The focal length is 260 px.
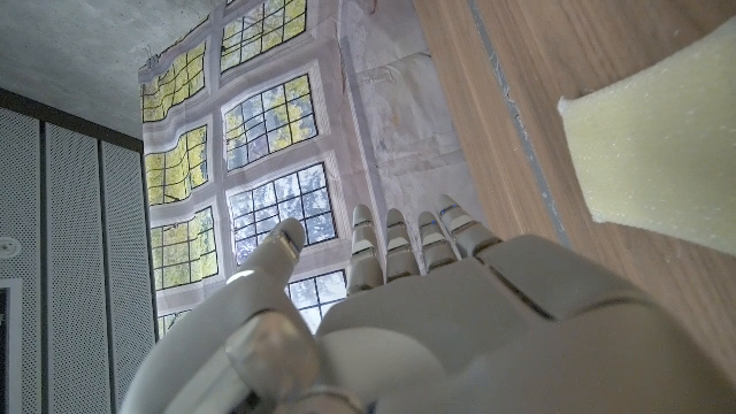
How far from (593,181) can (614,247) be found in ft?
0.198

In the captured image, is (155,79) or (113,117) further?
(113,117)

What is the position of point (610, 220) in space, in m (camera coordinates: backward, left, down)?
(-0.155, -0.150, 0.004)

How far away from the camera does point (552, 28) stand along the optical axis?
182mm

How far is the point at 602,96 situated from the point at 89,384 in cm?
164.2

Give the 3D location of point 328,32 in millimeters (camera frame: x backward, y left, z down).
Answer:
(-645, 86, -420)

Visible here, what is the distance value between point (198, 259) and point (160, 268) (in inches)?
4.45

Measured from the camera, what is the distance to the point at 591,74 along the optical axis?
0.159 metres

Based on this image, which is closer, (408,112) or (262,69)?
(408,112)

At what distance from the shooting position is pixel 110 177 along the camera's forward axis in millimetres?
1258

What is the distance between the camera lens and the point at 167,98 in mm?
824

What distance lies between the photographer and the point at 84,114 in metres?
1.204

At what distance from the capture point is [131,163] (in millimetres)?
1341

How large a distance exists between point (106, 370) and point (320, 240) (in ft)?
3.993

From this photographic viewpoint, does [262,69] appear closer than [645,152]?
No

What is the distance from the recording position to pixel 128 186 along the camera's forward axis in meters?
1.301

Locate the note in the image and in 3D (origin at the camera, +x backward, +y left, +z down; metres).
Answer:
(660,155), at (-0.108, -0.126, -0.023)

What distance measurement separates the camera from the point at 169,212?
745 millimetres
